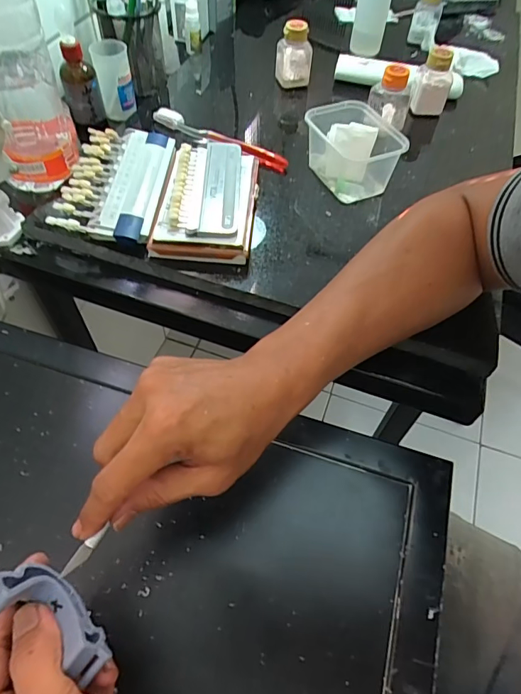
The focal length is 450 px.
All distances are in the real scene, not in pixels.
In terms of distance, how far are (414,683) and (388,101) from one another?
0.595 metres

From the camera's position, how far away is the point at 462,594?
454 millimetres

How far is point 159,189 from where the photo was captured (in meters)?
0.474

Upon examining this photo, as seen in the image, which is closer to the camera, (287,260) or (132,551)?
(132,551)

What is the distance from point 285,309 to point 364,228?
0.139m

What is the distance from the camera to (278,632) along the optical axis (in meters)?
0.326

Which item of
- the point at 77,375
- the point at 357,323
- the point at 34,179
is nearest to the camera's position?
the point at 357,323

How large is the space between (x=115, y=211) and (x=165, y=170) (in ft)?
0.304

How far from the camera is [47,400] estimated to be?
0.419 meters

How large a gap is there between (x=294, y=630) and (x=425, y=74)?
0.649m

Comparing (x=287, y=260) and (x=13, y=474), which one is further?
(x=287, y=260)

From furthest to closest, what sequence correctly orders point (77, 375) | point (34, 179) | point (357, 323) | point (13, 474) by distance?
point (34, 179) → point (77, 375) → point (13, 474) → point (357, 323)

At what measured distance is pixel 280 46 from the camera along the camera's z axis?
0.613m

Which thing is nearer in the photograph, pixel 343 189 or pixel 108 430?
pixel 108 430

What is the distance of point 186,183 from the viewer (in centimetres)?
46.0

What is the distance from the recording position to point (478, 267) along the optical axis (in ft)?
1.245

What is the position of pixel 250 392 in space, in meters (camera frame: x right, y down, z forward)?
(-0.007, 0.029, 0.286)

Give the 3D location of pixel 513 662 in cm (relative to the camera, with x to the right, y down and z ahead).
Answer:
(23.9, 29.8, 42.2)

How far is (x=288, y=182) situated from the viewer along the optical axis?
51.1 cm

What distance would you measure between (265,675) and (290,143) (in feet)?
1.774

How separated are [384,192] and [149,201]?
259 millimetres

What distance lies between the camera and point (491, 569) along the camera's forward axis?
1.538 feet

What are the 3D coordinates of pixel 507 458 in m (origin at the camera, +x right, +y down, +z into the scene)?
(0.639, 0.289, 1.156)
